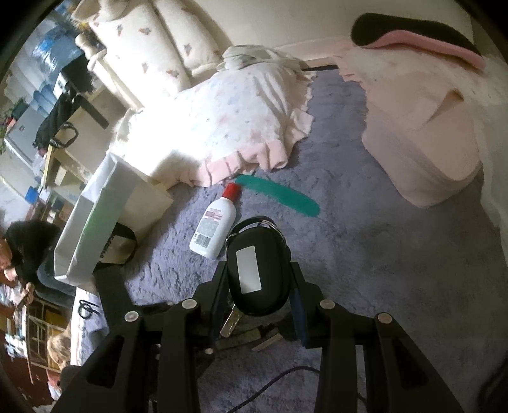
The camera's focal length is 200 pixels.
Camera distance of the white paper bag, in m? Round it. Return JSON. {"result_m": 0.27}
In terms of distance to the camera, which is greater: the long green comb or the frilled pink pillow? Return JSON. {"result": "frilled pink pillow"}
In three-dimensional space, how far apart are the frilled pink pillow at (229, 127) and the white label at (251, 263), in m? Round it. Return JSON. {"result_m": 0.29}
The white label and the red cap: which is further from the camera? Return JSON. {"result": "red cap"}
